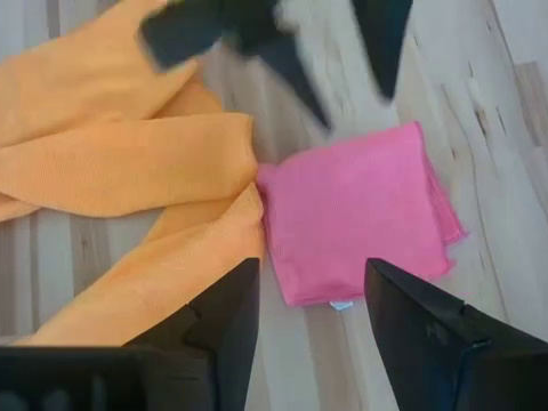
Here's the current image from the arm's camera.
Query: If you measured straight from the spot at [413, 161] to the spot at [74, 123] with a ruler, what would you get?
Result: 35.0 cm.
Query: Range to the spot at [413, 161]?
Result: 35.4 cm.
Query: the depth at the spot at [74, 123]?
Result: 39.2 cm.
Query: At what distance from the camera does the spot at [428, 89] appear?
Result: 38.6 cm.
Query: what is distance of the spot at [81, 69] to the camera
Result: 40.8 cm.
